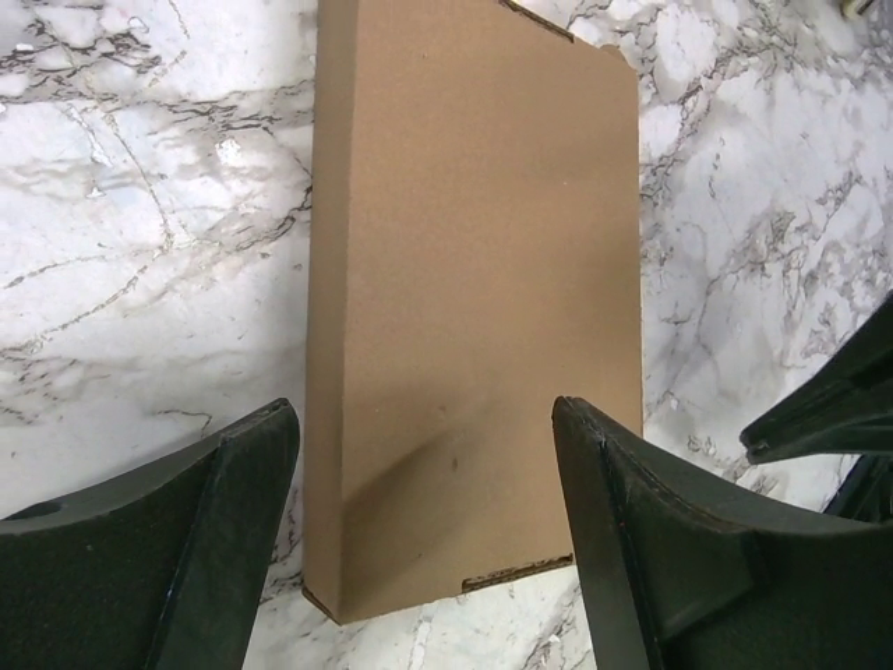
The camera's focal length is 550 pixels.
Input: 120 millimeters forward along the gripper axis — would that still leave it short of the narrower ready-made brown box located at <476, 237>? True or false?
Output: False
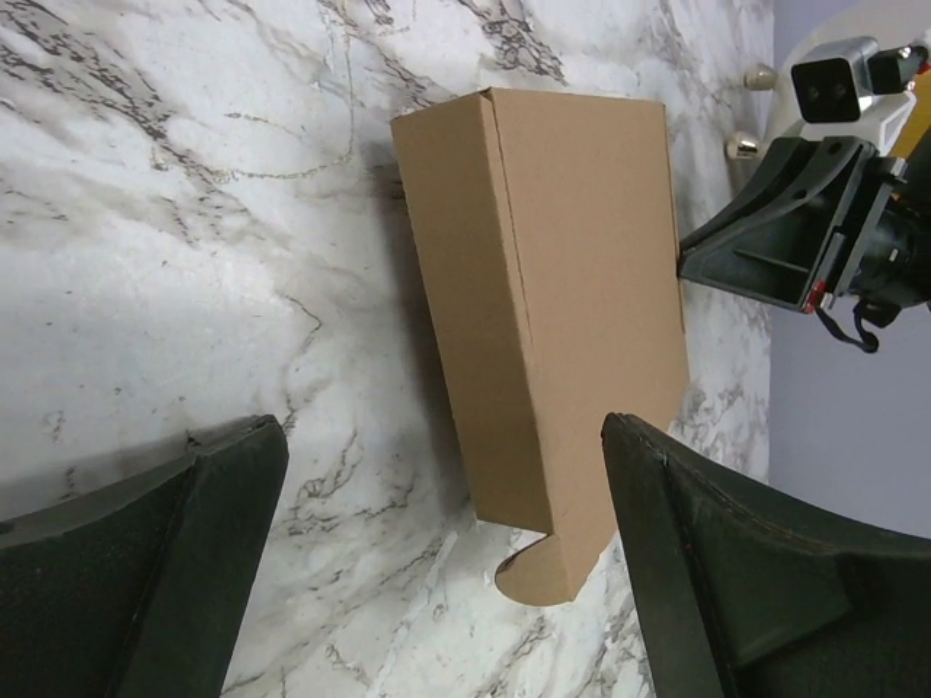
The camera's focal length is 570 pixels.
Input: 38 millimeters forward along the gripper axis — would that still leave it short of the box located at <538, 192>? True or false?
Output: True
